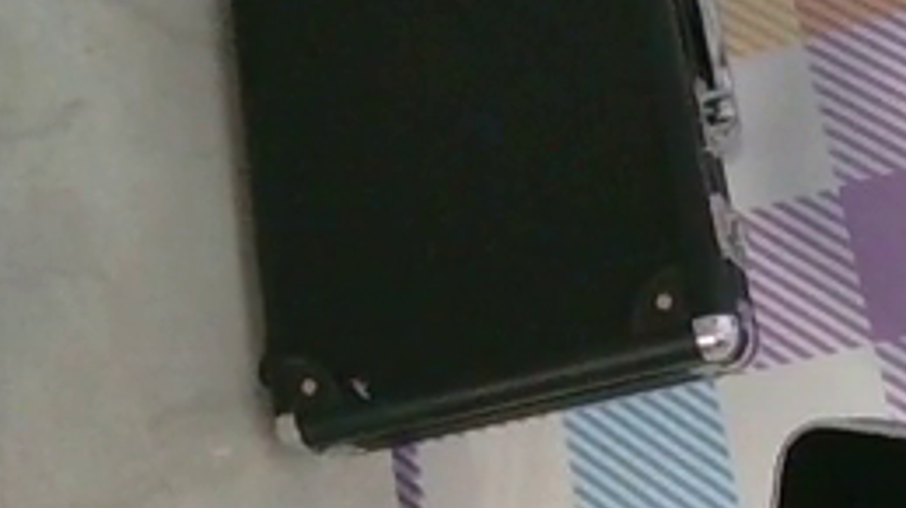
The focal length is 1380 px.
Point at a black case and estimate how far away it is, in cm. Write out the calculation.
Position in the image: (487, 92)
Edge pixels: (242, 107), (723, 63)
Apparent size = sqrt((723 - 242)^2 + (107 - 63)^2) = 483 px
Physical size ≈ 21.9 cm
Depth = focal length * physical size / apparent size = 1380 * 21.9 / 483 = 62.6 cm
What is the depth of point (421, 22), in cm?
60.7
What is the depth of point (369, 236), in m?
0.594
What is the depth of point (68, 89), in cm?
52.6
